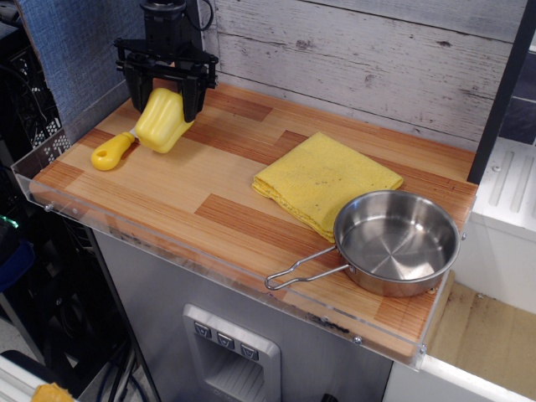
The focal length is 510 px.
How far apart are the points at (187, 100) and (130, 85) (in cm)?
5.9
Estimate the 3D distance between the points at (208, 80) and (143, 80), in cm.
7.5
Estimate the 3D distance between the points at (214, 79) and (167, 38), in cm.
5.9
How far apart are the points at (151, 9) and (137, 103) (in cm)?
10.3
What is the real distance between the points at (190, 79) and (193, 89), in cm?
1.0
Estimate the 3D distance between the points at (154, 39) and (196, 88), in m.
0.057
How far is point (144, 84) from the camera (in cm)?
51.5
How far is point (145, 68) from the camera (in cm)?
49.7
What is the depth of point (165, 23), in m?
0.457
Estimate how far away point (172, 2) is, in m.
0.445
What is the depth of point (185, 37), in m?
0.492
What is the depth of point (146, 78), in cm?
51.6
